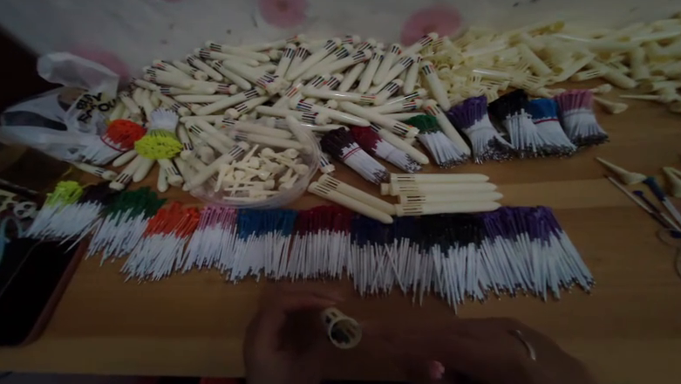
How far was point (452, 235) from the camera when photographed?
1.067ft

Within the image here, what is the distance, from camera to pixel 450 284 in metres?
0.30

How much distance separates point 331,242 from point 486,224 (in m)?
0.18

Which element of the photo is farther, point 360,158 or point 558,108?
point 558,108

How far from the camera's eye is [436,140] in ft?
1.24

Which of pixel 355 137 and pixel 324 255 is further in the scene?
pixel 355 137

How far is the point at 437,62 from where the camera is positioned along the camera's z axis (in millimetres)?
465

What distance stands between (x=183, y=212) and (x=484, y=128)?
426 mm

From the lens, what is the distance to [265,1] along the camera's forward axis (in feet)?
1.23

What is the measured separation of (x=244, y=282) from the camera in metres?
0.32

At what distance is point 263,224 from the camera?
0.34 m

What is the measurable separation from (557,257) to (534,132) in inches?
7.61

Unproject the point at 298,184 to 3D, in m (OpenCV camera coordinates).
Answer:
(-0.057, -0.014, 0.365)

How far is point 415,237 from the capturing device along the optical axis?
1.095 feet

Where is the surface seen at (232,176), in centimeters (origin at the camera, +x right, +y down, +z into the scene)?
(-15.0, -2.9, 36.2)

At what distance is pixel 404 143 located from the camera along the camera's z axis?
391 mm

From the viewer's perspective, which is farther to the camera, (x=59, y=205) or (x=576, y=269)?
(x=59, y=205)

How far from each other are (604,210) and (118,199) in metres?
0.62

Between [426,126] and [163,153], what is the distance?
381 mm

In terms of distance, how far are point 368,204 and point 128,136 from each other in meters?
0.39

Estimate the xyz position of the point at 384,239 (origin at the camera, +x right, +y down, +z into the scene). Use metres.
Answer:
(0.049, 0.071, 0.334)
